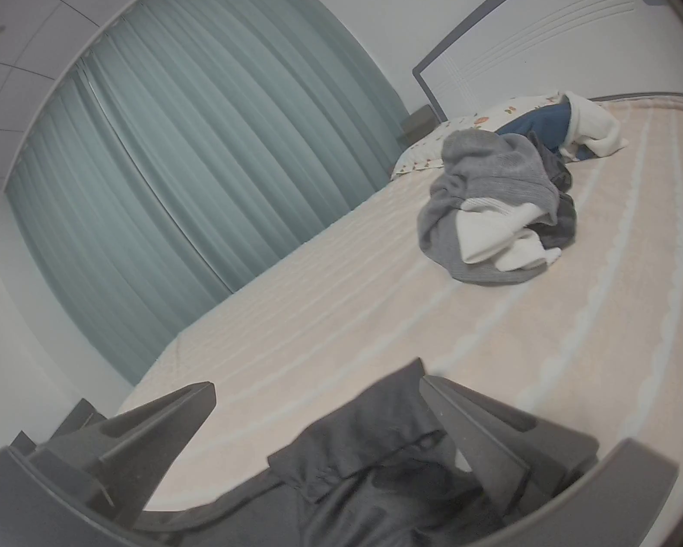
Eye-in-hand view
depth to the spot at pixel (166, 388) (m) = 0.50
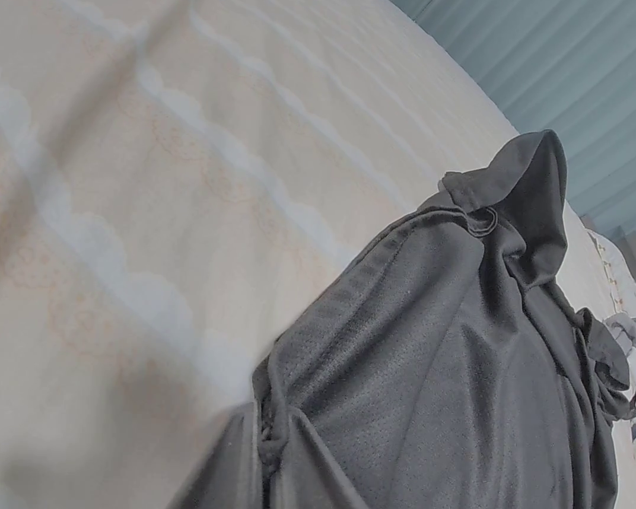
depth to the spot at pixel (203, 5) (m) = 0.18
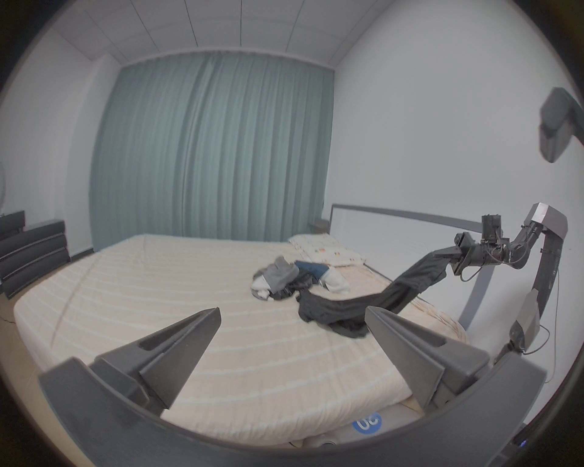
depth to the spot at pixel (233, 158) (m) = 1.64
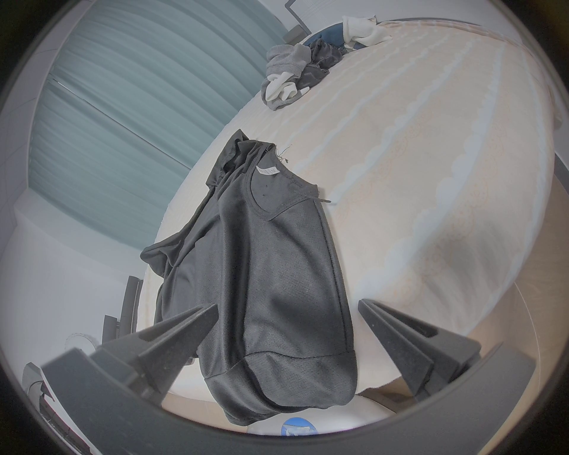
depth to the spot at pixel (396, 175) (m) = 0.11
